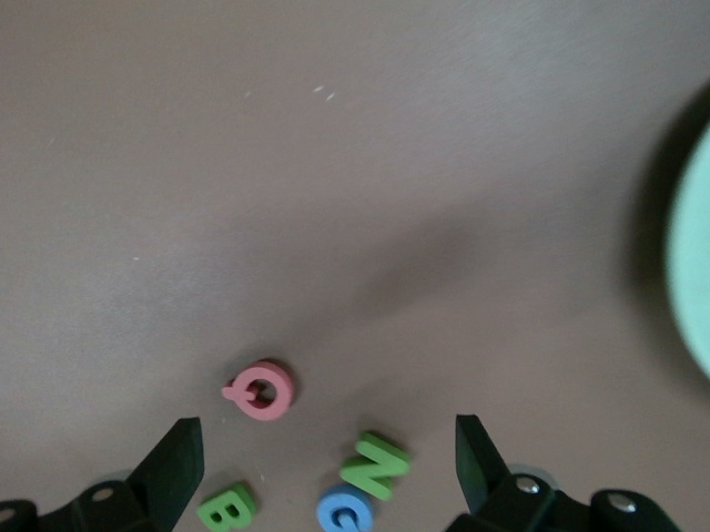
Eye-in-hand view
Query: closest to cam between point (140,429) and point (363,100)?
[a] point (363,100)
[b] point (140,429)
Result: a
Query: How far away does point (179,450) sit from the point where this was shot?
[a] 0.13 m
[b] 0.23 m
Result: a
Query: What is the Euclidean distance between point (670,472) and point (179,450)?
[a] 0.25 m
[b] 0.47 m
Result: a
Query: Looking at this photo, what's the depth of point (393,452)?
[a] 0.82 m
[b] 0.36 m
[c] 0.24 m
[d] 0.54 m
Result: c
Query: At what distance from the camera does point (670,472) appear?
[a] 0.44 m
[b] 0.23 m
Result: b
